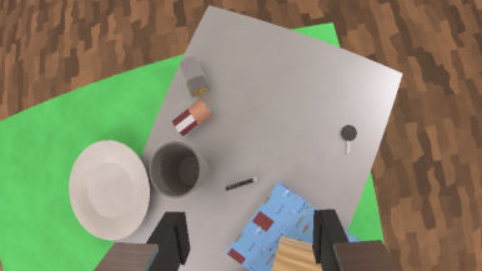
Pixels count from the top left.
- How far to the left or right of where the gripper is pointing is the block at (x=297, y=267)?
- 4.8 cm to the right
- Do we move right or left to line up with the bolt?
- left
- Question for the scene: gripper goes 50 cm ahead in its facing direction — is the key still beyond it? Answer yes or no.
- no
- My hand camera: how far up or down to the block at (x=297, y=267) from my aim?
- 19.1 cm down
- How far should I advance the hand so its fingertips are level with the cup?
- 35.6 cm
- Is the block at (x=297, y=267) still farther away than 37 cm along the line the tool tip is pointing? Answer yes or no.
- no
